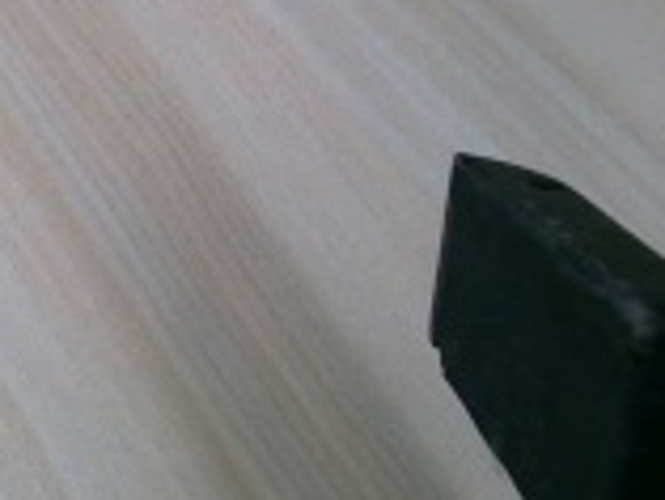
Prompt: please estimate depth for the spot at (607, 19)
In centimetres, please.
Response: 18.8 cm

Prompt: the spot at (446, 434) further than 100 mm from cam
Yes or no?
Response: Yes

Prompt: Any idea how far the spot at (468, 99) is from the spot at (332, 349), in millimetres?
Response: 54 mm

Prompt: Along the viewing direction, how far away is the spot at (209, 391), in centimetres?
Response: 16.7 cm

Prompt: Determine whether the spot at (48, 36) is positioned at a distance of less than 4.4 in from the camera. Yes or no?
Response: No

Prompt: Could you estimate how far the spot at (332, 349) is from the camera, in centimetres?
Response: 17.1 cm

